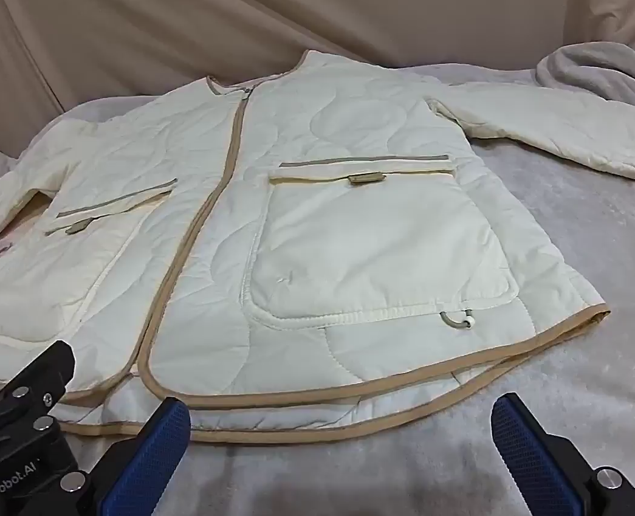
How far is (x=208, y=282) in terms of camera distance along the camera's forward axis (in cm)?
22.7

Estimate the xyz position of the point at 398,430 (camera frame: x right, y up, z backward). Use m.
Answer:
(0.036, -0.076, -0.153)

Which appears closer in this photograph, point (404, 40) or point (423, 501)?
point (423, 501)

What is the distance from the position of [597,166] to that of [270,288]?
0.370 meters

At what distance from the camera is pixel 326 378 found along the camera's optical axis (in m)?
0.163

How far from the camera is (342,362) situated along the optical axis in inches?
6.64

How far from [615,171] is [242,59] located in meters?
0.576

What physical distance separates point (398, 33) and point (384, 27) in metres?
0.026

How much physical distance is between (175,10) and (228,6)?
3.51 inches

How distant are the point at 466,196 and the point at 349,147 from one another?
0.144 metres

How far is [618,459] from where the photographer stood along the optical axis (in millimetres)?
113

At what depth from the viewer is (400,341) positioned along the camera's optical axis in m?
0.175

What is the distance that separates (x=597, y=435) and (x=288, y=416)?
0.148 meters

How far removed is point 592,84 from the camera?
0.428 meters

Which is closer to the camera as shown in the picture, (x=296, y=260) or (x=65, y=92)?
(x=296, y=260)

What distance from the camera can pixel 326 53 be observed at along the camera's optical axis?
0.548m

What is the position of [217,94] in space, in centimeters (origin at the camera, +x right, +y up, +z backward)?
(-16.4, 26.8, -56.1)

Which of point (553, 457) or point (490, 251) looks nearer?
point (553, 457)

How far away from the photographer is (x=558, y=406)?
0.474 ft

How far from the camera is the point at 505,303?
0.609ft

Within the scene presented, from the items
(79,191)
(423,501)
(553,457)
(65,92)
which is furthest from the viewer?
(65,92)

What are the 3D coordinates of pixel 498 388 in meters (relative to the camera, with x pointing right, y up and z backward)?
(0.087, -0.062, -0.160)

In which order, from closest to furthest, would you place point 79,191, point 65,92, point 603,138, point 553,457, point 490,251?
point 553,457
point 490,251
point 603,138
point 79,191
point 65,92
